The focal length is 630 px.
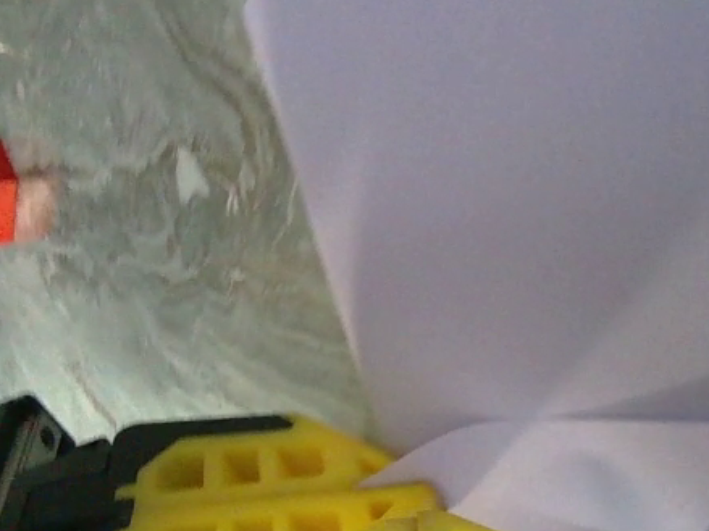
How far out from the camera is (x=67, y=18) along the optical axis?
0.262 meters

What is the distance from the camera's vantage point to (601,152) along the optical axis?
95 mm

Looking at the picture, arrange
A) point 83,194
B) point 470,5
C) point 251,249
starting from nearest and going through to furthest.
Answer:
point 470,5
point 251,249
point 83,194

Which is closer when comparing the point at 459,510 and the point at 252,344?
the point at 459,510

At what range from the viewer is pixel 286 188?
166mm

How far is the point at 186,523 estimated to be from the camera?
123 millimetres

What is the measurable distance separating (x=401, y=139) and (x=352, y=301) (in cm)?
4.3

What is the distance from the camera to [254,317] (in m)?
0.194

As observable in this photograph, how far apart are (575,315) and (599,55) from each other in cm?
4.1

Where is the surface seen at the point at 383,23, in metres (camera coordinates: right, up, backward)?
(0.006, 0.047, -0.127)

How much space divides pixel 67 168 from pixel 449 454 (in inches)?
9.63

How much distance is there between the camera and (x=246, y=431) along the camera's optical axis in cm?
14.7

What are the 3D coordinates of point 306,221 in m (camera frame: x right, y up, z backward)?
(-0.012, 0.011, -0.161)

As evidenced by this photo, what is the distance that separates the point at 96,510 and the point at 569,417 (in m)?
0.094

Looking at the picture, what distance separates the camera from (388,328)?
144 mm

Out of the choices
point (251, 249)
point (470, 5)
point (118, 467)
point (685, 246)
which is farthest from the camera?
point (251, 249)

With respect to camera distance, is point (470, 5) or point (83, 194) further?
point (83, 194)

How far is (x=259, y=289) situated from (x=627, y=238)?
4.60 inches

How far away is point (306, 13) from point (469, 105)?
2.05 inches

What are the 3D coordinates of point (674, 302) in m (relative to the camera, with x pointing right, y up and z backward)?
(0.048, -0.005, -0.090)

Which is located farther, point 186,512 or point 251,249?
point 251,249

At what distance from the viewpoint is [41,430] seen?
16.4 centimetres

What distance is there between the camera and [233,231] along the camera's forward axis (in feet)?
0.631
